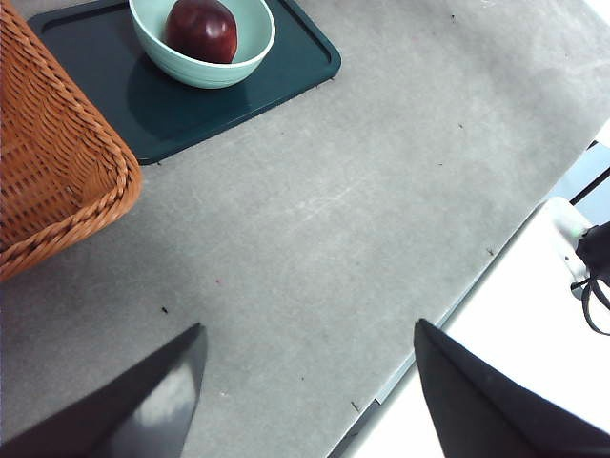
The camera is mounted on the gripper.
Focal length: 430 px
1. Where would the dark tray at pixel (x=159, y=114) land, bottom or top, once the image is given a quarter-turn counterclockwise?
bottom
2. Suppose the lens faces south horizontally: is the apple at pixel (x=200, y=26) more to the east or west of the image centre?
east
